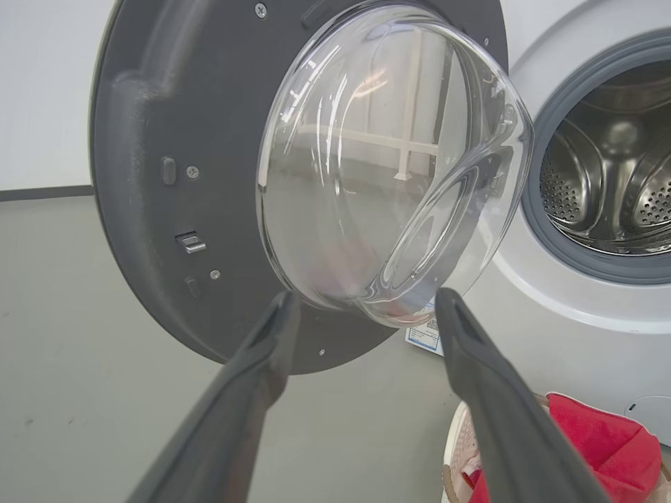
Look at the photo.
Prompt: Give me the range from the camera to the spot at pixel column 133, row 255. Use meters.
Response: 0.211 metres.

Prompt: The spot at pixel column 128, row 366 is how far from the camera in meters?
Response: 0.678 metres.

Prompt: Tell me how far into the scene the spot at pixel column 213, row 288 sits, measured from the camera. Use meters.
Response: 0.246 metres.

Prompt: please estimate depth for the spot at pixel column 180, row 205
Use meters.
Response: 0.210 metres.

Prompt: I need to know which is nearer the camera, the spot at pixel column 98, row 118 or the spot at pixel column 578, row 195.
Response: The spot at pixel column 98, row 118.

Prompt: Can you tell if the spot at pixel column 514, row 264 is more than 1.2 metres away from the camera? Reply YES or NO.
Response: NO.

